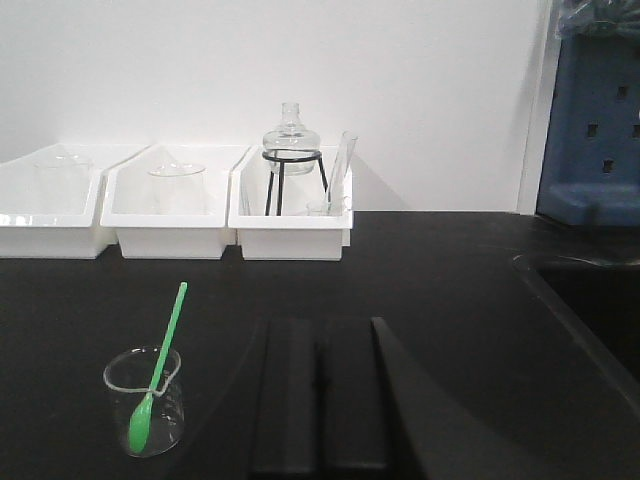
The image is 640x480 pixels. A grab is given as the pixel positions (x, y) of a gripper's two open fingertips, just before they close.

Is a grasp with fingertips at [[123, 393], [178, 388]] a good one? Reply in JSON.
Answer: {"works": false, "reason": "too_narrow"}

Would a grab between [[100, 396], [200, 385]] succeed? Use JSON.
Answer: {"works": true}

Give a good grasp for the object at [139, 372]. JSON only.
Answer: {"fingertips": [[90, 415], [196, 381]]}

